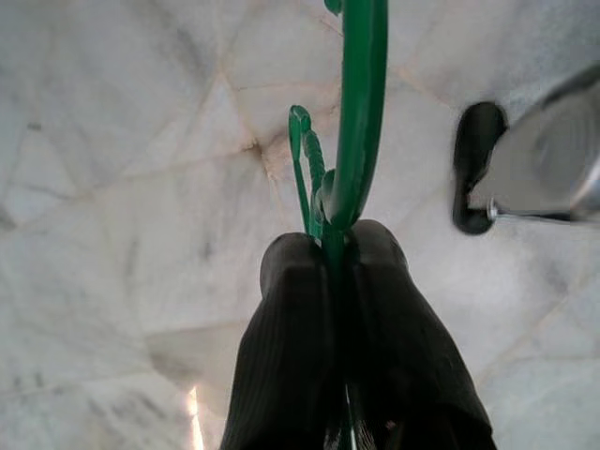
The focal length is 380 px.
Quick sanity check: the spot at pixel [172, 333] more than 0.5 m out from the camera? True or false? True
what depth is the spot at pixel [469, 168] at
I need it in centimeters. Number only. 57.8
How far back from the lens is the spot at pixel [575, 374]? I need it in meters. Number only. 0.634
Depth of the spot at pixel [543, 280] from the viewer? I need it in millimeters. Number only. 612
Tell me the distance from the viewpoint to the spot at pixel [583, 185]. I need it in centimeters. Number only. 24.2
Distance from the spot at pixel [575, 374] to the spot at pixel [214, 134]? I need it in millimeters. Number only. 743
